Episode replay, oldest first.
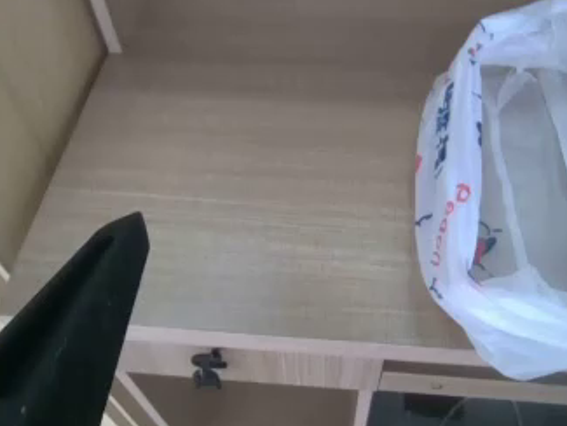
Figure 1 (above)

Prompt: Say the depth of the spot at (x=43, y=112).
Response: 57 cm

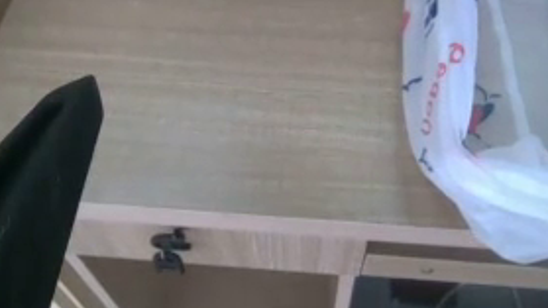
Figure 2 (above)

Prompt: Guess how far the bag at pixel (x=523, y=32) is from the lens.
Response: 54 cm

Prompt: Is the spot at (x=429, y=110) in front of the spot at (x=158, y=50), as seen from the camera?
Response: yes

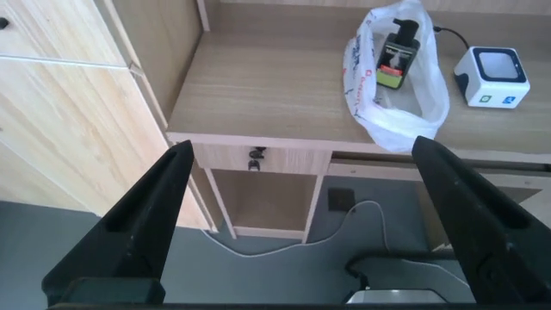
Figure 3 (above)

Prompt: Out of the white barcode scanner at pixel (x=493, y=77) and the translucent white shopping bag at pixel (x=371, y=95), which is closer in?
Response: the translucent white shopping bag

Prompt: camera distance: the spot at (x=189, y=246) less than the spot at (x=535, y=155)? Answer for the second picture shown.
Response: no

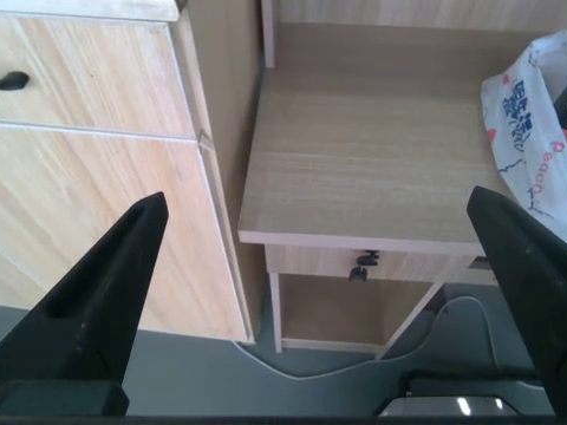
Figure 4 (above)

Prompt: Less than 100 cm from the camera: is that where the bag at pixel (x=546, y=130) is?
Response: yes

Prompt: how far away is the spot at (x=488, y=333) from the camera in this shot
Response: 113 cm

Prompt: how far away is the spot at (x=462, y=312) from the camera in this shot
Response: 116 cm

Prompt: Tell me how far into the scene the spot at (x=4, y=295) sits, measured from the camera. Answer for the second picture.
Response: 9 cm

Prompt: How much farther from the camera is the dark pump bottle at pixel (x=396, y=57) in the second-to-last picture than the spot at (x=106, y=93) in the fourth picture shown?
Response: 16 cm

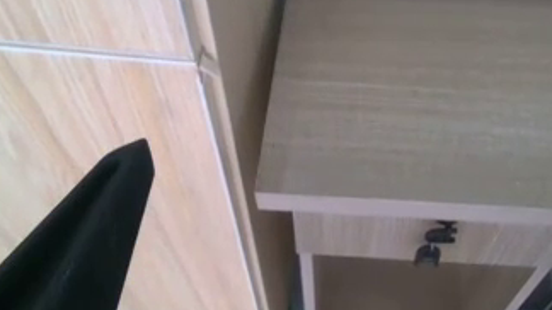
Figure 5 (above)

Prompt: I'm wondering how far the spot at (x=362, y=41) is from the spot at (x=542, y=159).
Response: 21 cm

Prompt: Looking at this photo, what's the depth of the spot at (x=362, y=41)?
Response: 59 cm

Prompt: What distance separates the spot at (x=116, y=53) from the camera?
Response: 44 cm

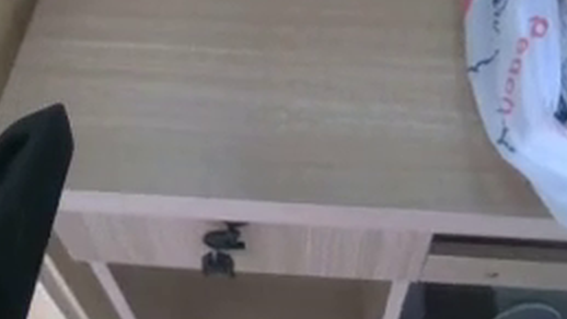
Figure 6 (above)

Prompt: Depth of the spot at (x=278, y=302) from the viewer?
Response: 107 cm

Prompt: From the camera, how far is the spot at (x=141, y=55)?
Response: 55 cm

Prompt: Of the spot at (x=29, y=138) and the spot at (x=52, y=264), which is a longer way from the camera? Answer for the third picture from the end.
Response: the spot at (x=52, y=264)

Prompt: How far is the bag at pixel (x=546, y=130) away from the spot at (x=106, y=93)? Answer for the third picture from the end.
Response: 49 cm

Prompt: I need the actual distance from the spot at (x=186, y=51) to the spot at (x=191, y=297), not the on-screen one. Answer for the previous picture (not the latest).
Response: 49 cm

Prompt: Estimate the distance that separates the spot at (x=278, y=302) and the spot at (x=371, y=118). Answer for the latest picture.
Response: 60 cm

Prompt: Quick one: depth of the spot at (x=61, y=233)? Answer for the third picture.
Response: 116 cm

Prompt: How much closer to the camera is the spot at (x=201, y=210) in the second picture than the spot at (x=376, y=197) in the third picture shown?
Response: 79 cm

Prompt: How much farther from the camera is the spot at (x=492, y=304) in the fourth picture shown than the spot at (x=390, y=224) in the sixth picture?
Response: 69 cm

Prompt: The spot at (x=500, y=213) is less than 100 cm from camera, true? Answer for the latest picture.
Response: yes

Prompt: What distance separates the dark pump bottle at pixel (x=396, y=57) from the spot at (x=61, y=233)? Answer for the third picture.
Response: 135 cm

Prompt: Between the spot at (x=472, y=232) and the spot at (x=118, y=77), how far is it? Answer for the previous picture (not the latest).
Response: 34 cm

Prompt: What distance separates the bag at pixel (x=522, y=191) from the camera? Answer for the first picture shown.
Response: 53 cm

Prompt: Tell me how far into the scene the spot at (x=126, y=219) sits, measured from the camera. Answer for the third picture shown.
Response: 9 cm

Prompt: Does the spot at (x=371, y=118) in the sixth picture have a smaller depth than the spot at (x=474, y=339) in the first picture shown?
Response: no

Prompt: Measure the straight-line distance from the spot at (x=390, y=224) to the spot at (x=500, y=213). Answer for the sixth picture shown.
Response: 7 cm

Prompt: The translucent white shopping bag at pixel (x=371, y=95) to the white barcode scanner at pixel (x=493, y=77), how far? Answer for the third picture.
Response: 28 cm

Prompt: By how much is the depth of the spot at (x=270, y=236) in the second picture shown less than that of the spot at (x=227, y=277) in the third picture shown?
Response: 54 cm

